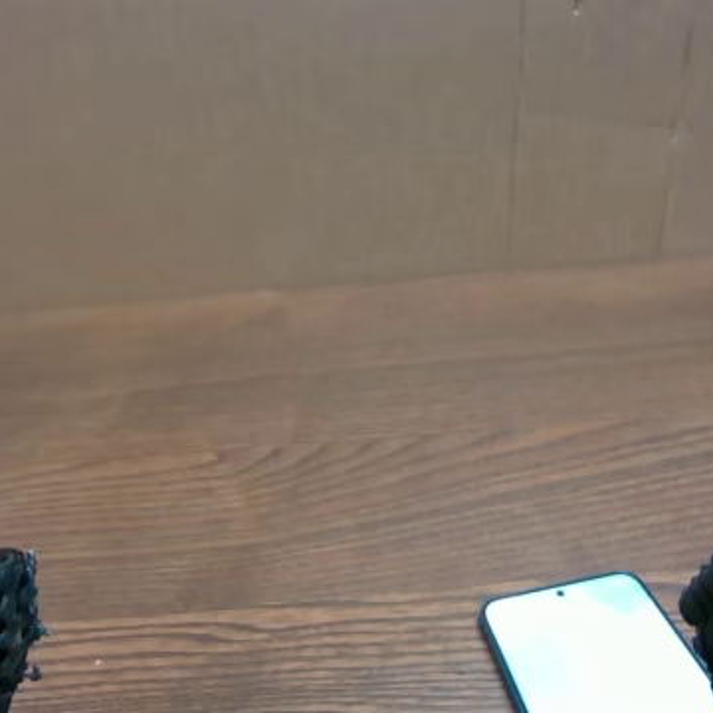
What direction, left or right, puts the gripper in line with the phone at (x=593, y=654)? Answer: right
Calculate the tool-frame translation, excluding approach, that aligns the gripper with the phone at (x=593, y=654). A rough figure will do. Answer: right: 101 millimetres, down: 151 millimetres
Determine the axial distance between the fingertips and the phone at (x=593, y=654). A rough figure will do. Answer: 110 millimetres
